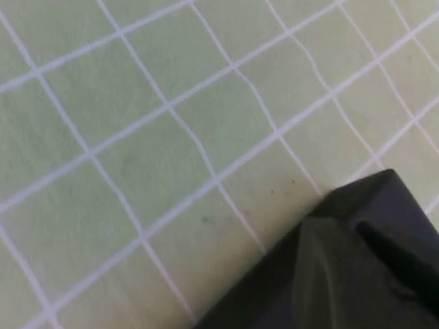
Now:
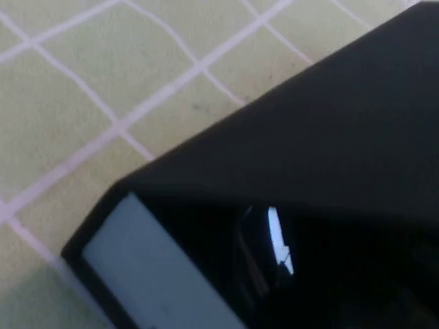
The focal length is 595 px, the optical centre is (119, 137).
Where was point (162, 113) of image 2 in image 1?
[178, 225]
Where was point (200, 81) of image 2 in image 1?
[213, 194]
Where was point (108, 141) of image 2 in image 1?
[132, 251]
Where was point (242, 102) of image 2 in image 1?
[243, 218]
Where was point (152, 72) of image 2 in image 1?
[177, 186]
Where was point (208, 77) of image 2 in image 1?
[220, 191]
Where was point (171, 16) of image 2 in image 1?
[203, 129]
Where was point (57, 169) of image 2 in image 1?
[91, 274]
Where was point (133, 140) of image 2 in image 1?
[151, 250]
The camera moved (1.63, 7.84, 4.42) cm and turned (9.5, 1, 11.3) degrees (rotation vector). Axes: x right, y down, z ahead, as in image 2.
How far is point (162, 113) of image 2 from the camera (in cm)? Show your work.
Same point in image 1: (178, 225)
Lens distortion: small
Corrected for the turn = (178, 225) rotated by (-9.5, -1, -11.3) degrees = (196, 315)
Disparity in y = 315 - 113 = 202 px
Pixels from centre = 315 - 137 = 178 px
Depth = (focal length * move down - pixels from centre * move ahead) / disparity = (595 * 7.84 - 178 * 4.42) / 202 = (4664.8 - 786.76) / 202 = 3878.04 / 202 = 19.2 cm
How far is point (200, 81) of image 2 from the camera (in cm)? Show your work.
Same point in image 1: (213, 194)
Lens distortion: small
Corrected for the turn = (213, 194) rotated by (-9.5, -1, -11.3) degrees = (224, 276)
Disparity in y = 276 - 81 = 195 px
Pixels from centre = 276 - 137 = 139 px
Depth = (focal length * move down - pixels from centre * move ahead) / disparity = (595 * 7.84 - 139 * 4.42) / 195 = (4664.8 - 614.38) / 195 = 4050.42 / 195 = 20.8 cm
